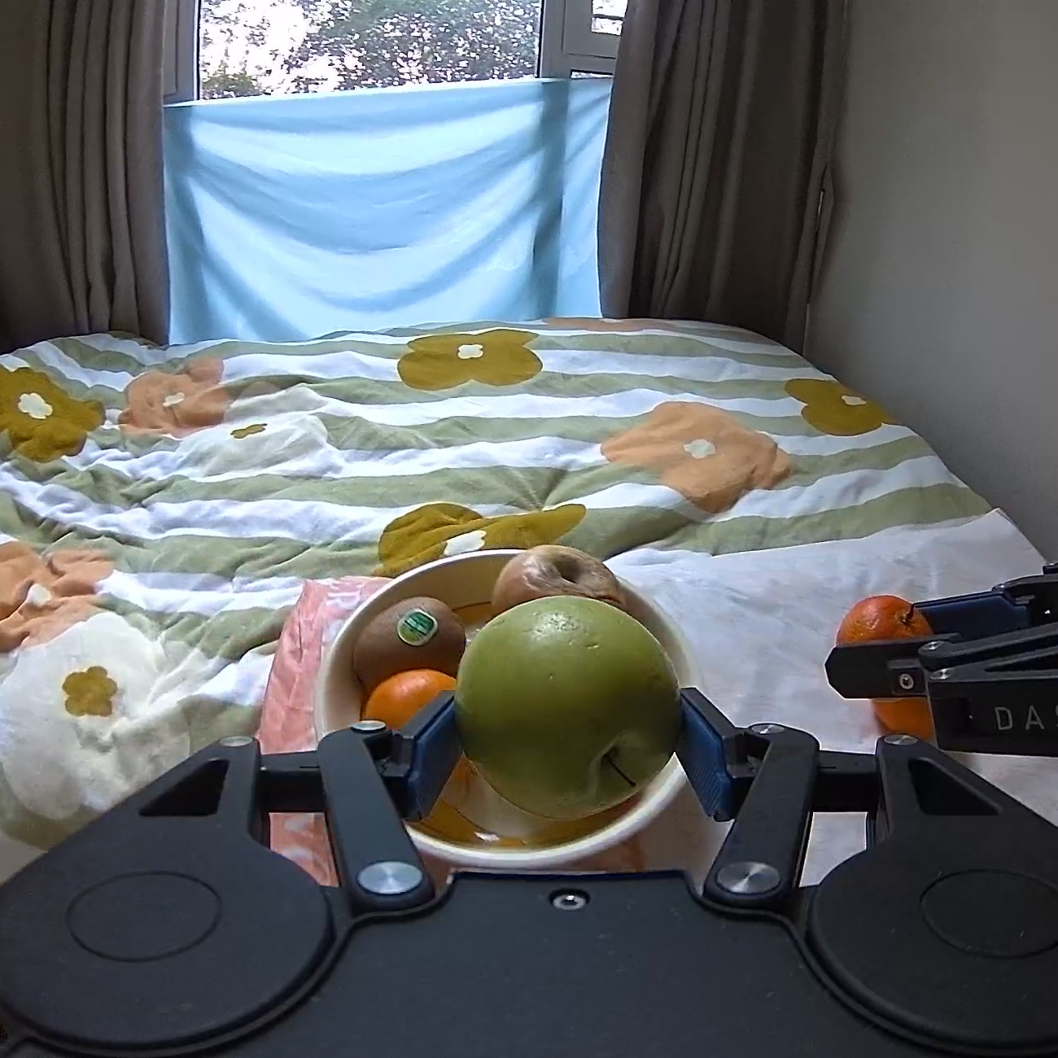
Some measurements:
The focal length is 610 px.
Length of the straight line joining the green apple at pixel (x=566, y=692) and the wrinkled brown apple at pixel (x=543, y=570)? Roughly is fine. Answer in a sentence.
As the crow flies, the green apple at pixel (x=566, y=692) to the wrinkled brown apple at pixel (x=543, y=570) is 196 mm.
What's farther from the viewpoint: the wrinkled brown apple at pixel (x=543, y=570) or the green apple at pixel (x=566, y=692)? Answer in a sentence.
Out of the wrinkled brown apple at pixel (x=543, y=570) and the green apple at pixel (x=566, y=692), the one further from the camera is the wrinkled brown apple.
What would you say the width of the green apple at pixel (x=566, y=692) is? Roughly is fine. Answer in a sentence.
A gripper closing on the green apple at pixel (x=566, y=692) needs an opening of about 49 mm.
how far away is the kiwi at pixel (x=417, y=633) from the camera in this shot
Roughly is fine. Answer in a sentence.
The scene depth at the kiwi at pixel (x=417, y=633) is 310 mm.
